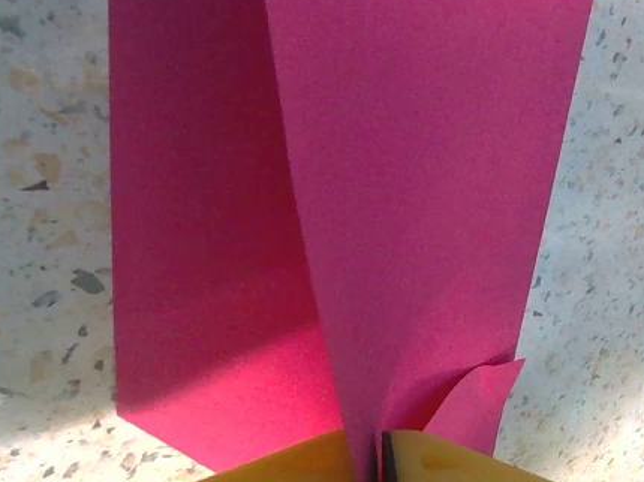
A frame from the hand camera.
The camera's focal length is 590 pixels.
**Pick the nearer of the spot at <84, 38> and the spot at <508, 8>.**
It's the spot at <84, 38>.

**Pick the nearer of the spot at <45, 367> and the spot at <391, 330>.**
It's the spot at <45, 367>.

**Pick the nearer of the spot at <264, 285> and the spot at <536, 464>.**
It's the spot at <264, 285>.

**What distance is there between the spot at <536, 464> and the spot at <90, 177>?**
Best guess: 159 mm.

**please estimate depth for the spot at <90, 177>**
85 mm.

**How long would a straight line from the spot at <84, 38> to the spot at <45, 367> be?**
That's roughly 49 mm.

